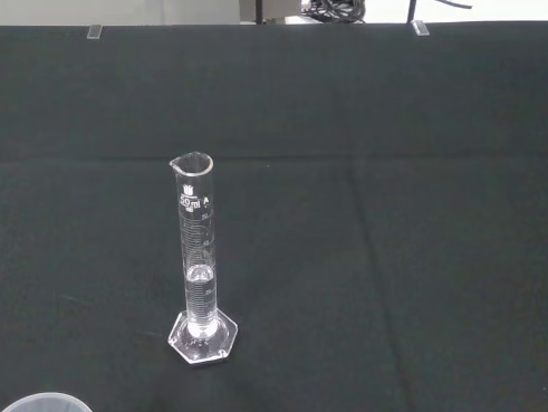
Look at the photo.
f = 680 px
Tell me the distance from the camera to the surface at (346, 122). (Unit: cm) Answer in JSON. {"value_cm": 86.1}
Can you tell if the surface at (16, 143) is more than 60 centimeters away from the camera? Answer in JSON. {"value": true}
Give me the range from the camera to the cylinder @ (198, 261). (Unit: cm) Answer in JSON. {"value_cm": 53.1}
Camera-to-surface at (121, 277) range? (Unit: cm) Answer in JSON. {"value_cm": 65.5}
